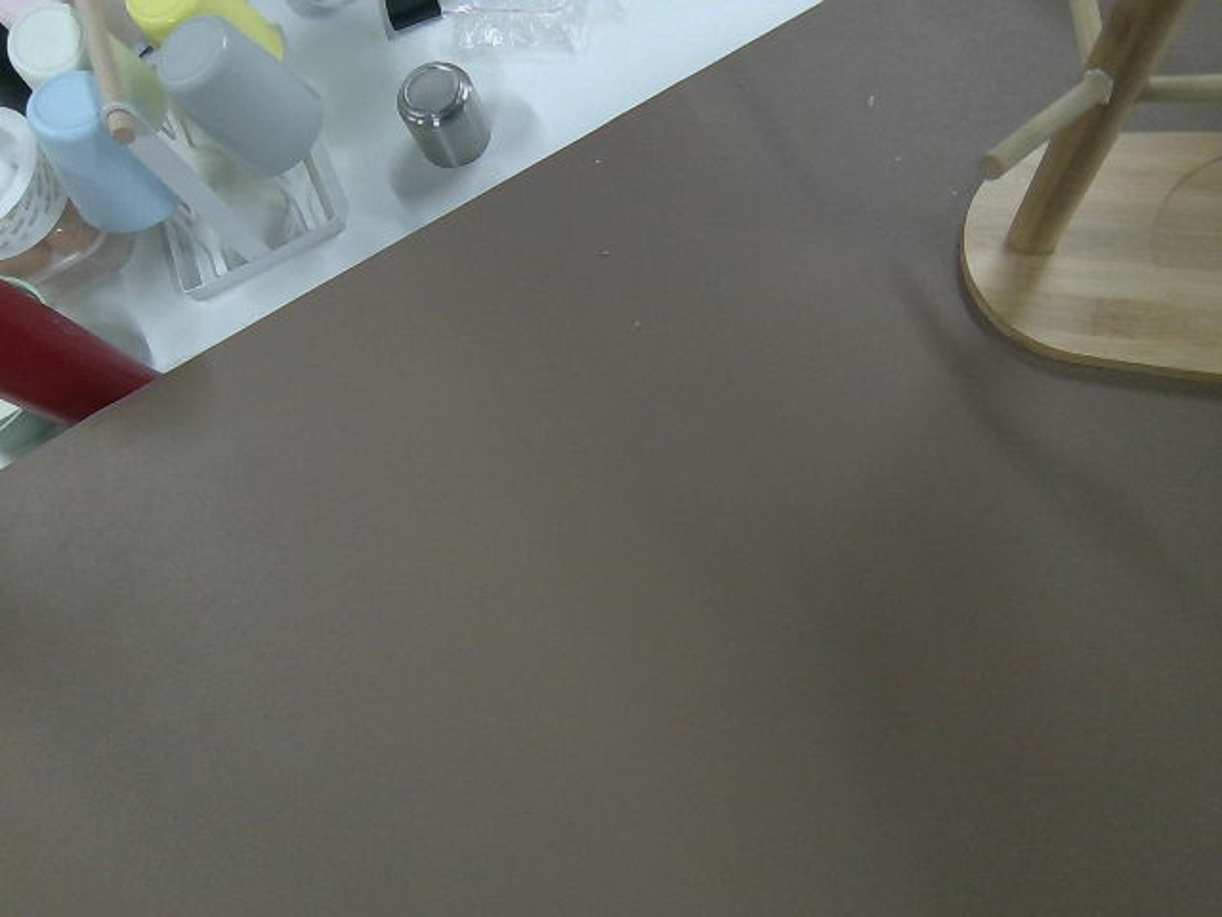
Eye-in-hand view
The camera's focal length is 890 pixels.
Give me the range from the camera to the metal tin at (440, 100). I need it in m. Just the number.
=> 0.627
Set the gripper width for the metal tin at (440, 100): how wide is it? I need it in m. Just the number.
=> 0.053
